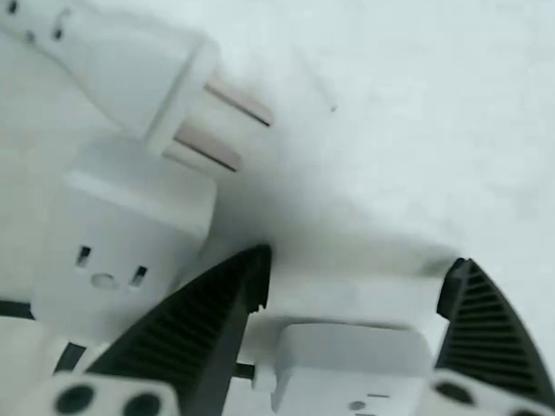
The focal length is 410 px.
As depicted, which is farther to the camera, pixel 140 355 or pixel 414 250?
pixel 414 250

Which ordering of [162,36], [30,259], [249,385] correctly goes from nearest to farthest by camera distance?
[162,36], [30,259], [249,385]

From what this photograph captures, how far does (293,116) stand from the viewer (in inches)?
3.70

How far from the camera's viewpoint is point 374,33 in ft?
0.27

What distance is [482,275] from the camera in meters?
0.11

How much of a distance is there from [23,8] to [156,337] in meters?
0.07

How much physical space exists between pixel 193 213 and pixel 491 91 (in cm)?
7.0

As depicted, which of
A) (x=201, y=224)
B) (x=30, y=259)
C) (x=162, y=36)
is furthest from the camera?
(x=30, y=259)

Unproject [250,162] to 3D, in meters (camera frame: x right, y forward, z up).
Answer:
(-0.007, 0.100, 0.011)

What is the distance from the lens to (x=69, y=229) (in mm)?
89

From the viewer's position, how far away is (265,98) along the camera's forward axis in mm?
91

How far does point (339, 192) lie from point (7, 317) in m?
0.11

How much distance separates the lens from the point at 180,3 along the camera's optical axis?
78 mm

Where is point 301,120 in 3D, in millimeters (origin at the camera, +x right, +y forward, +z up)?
(6, 95, 20)

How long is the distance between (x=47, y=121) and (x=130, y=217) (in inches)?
1.12

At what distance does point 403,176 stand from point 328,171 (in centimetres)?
1.9

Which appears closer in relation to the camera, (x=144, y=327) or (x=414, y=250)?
(x=144, y=327)

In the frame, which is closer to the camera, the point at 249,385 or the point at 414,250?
the point at 414,250

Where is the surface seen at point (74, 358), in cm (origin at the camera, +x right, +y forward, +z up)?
(-6.8, 14.0, -5.0)

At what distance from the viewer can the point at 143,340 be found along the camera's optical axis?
0.09 m

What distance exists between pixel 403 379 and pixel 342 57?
101mm

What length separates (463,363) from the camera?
9.2 cm

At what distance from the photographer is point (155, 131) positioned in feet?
0.26
